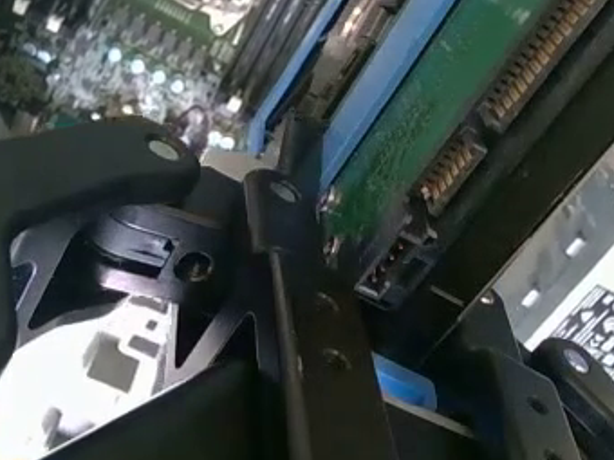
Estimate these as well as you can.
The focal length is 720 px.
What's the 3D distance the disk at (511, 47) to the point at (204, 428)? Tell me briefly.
6.6 cm
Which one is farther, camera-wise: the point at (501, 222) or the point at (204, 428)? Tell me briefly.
The point at (501, 222), I'd say.
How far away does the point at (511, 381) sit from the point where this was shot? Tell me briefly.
It's 9.9 cm away.
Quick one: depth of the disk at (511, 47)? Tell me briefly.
Close to 10.0 cm.
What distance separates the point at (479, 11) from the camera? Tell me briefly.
Approximately 11.3 cm.
